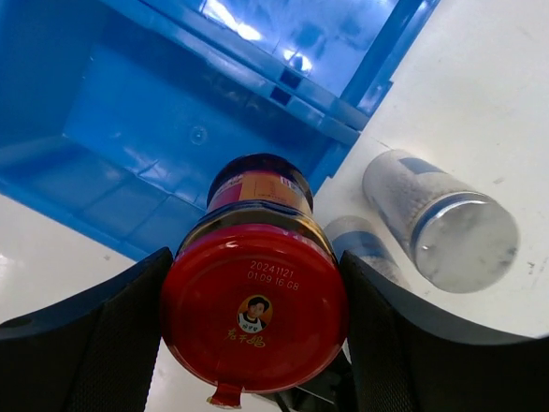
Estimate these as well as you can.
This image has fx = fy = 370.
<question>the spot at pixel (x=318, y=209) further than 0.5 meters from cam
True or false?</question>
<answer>false</answer>
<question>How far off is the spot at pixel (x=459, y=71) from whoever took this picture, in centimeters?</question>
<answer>around 31.2 centimeters</answer>
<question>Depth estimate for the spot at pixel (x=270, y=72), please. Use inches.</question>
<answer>around 8.4 inches</answer>
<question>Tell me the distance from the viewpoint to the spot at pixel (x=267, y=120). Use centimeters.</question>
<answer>around 32.7 centimeters</answer>
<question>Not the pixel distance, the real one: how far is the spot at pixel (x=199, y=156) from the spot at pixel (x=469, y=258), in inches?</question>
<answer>around 9.3 inches</answer>
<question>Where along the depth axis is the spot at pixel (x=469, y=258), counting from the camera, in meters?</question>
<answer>around 0.203 meters</answer>
